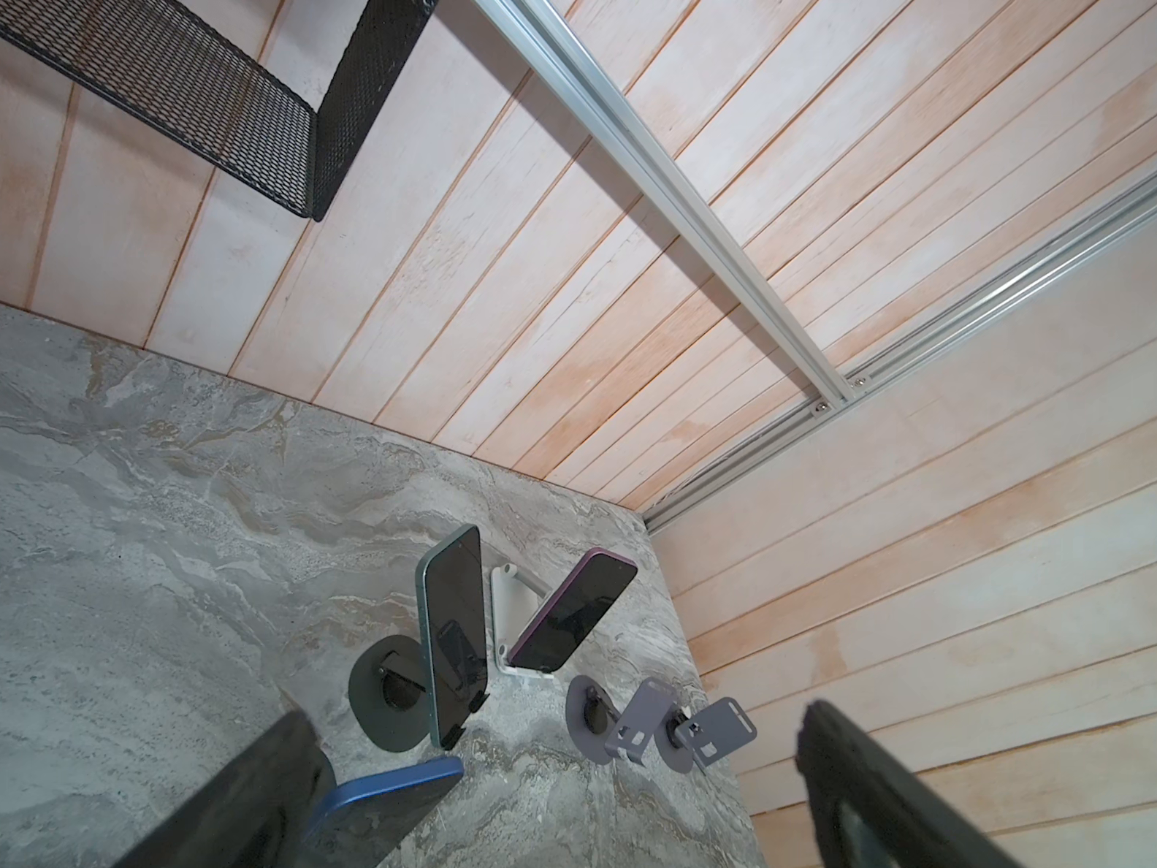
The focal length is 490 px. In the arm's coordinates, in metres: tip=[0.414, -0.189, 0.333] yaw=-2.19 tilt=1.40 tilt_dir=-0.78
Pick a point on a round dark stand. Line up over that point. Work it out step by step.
Round dark stand: pixel (385, 706)
Where the gripper would land: below the image
Offset right in the image ≈ 0.103 m
Offset up in the image ≈ 0.145 m
Image right, in the arm's axes = (cos(yaw), sin(yaw)) = (cos(-2.19), sin(-2.19)) = (-0.580, -0.814)
Image up, in the arm's axes = (-sin(yaw), cos(yaw)) = (0.814, -0.580)
Move = offset right * image right + offset up * image up = 0.103 * (-0.580, -0.814) + 0.145 * (0.814, -0.580) = (0.058, -0.168) m
Target = tip + move = (0.414, -0.189) + (0.058, -0.168) = (0.472, -0.357) m
Distance to move = sqrt(0.058^2 + (-0.168)^2) = 0.178 m
Lined up before the move (within 0.02 m)? 0.178 >= 0.02, so no
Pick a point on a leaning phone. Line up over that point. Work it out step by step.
Leaning phone: pixel (451, 630)
Where the gripper would land: below the image
Offset right in the image ≈ 0.093 m
Offset up in the image ≈ 0.156 m
Image right, in the arm's axes = (cos(yaw), sin(yaw)) = (cos(-2.19), sin(-2.19)) = (-0.580, -0.814)
Image up, in the arm's axes = (-sin(yaw), cos(yaw)) = (0.814, -0.580)
Move = offset right * image right + offset up * image up = 0.093 * (-0.580, -0.814) + 0.156 * (0.814, -0.580) = (0.073, -0.166) m
Target = tip + move = (0.414, -0.189) + (0.073, -0.166) = (0.487, -0.355) m
Distance to move = sqrt(0.073^2 + (-0.166)^2) = 0.181 m
Lined up before the move (within 0.02 m)? 0.181 >= 0.02, so no
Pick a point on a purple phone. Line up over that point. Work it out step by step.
Purple phone: pixel (575, 614)
Where the gripper would land: below the image
Offset right in the image ≈ 0.237 m
Offset up in the image ≈ 0.238 m
Image right, in the arm's axes = (cos(yaw), sin(yaw)) = (cos(-2.19), sin(-2.19)) = (-0.580, -0.814)
Image up, in the arm's axes = (-sin(yaw), cos(yaw)) = (0.814, -0.580)
Move = offset right * image right + offset up * image up = 0.237 * (-0.580, -0.814) + 0.238 * (0.814, -0.580) = (0.056, -0.331) m
Target = tip + move = (0.414, -0.189) + (0.056, -0.331) = (0.470, -0.520) m
Distance to move = sqrt(0.056^2 + (-0.331)^2) = 0.336 m
Lined up before the move (within 0.02 m)? 0.336 >= 0.02, so no
